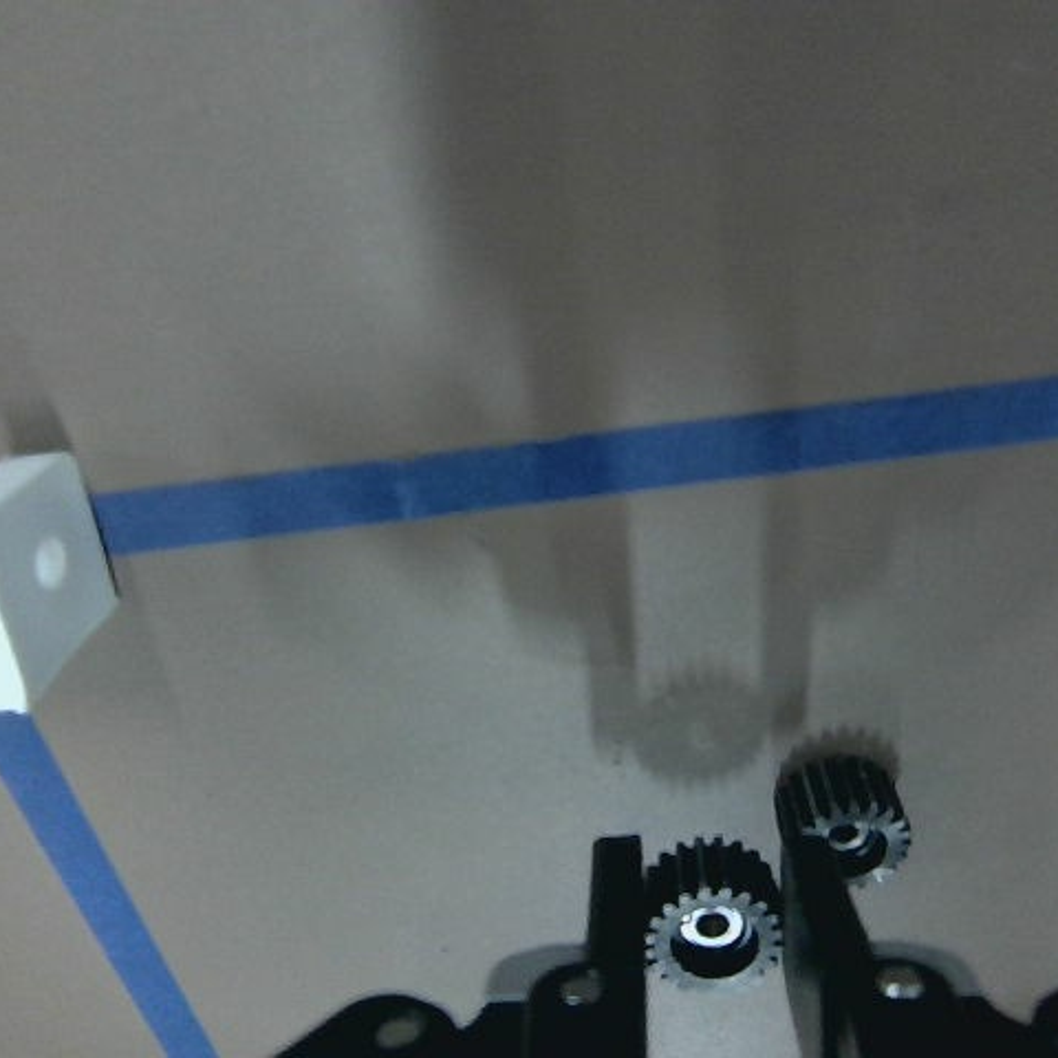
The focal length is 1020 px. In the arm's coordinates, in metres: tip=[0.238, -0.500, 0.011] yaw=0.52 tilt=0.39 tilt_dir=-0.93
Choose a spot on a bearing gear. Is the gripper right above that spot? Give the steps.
Bearing gear: pixel (717, 937)
Where the gripper would land: (709, 885)
Offset right in the picture ≈ 0.001 m
Offset up in the picture ≈ -0.010 m
Picture right, in the arm's axes = (cos(yaw), sin(yaw)) = (cos(0.52), sin(0.52)) = (0.868, 0.497)
Picture up, in the arm's axes = (-sin(yaw), cos(yaw)) = (-0.497, 0.868)
Move = offset right × picture right + offset up × picture up = 0.001 × (0.868, 0.497) + (-0.010) × (-0.497, 0.868) = (0.006, -0.008) m
Goal = tip + move = (0.238, -0.500) + (0.006, -0.008) = (0.244, -0.508) m
Length of the move = √(0.006² + (-0.008)²) = 0.010 m
Lined up (within 0.02 m)? 0.010 < 0.02, so yes
